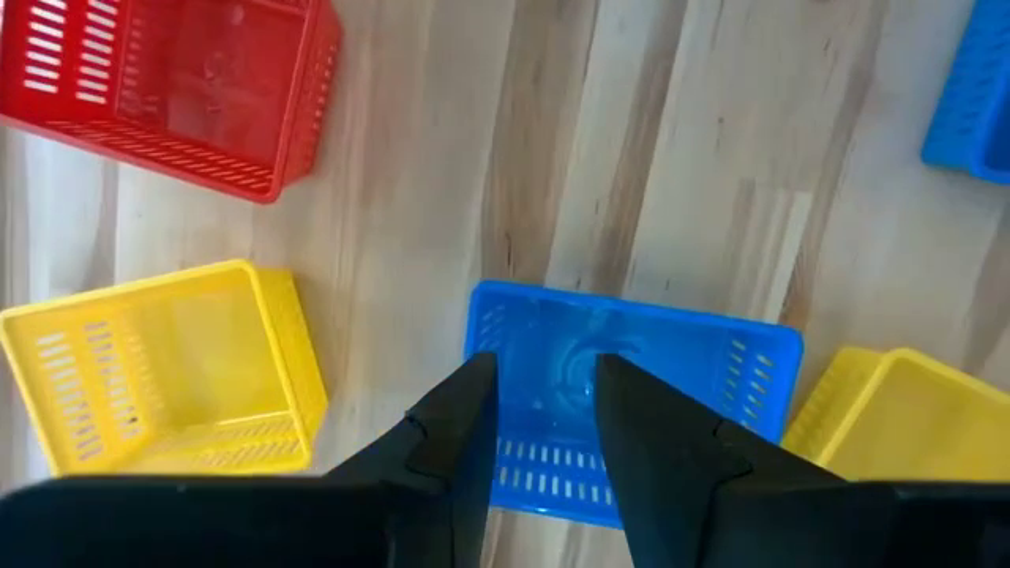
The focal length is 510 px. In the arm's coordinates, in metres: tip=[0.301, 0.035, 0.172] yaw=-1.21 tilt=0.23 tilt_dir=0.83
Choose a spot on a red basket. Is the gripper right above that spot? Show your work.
Red basket: pixel (177, 85)
Going straight down, the gripper lands at: (562, 290)
Offset right in the picture ≈ -0.222 m
Offset up in the picture ≈ 0.111 m
Picture right, in the arm's axes = (cos(yaw), sin(yaw)) = (cos(-1.21), sin(-1.21)) = (0.353, -0.936)
Picture up, in the arm's axes = (-sin(yaw), cos(yaw)) = (0.936, 0.353)
Move = offset right × picture right + offset up × picture up = -0.222 × (0.353, -0.936) + 0.111 × (0.936, 0.353) = (0.026, 0.247) m
New position = tip + move = (0.301, 0.035) + (0.026, 0.247) = (0.327, 0.282) m
Distance to move = √(0.026² + 0.247²) = 0.248 m
Lined up (within 0.02 m)? 0.248 ≥ 0.02, so no
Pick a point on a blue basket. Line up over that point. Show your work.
Blue basket: pixel (723, 357)
Going straight down, the gripper lands at: (562, 290)
Offset right in the picture ≈ 0.093 m
Offset up in the picture ≈ -0.047 m
Picture right, in the arm's axes = (cos(yaw), sin(yaw)) = (cos(-1.21), sin(-1.21)) = (0.353, -0.936)
Picture up, in the arm's axes = (-sin(yaw), cos(yaw)) = (0.936, 0.353)
Move = offset right × picture right + offset up × picture up = 0.093 × (0.353, -0.936) + (-0.047) × (0.936, 0.353) = (-0.011, -0.104) m
New position = tip + move = (0.301, 0.035) + (-0.011, -0.104) = (0.290, -0.069) m
Distance to move = √((-0.011)² + (-0.104)²) = 0.105 m
Already lined up (within 0.02 m)? 0.105 ≥ 0.02, so no
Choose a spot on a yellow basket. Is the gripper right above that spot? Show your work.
Yellow basket: pixel (166, 371)
Going straight down, the gripper lands at: (562, 290)
Offset right in the picture ≈ -0.254 m
Offset up in the picture ≈ -0.064 m
Picture right, in the arm's axes = (cos(yaw), sin(yaw)) = (cos(-1.21), sin(-1.21)) = (0.353, -0.936)
Picture up, in the arm's axes = (-sin(yaw), cos(yaw)) = (0.936, 0.353)
Move = offset right × picture right + offset up × picture up = -0.254 × (0.353, -0.936) + (-0.064) × (0.936, 0.353) = (-0.150, 0.215) m
New position = tip + move = (0.301, 0.035) + (-0.150, 0.215) = (0.151, 0.250) m
Distance to move = √((-0.150)² + 0.215²) = 0.262 m
Lined up (within 0.02 m)? 0.262 ≥ 0.02, so no
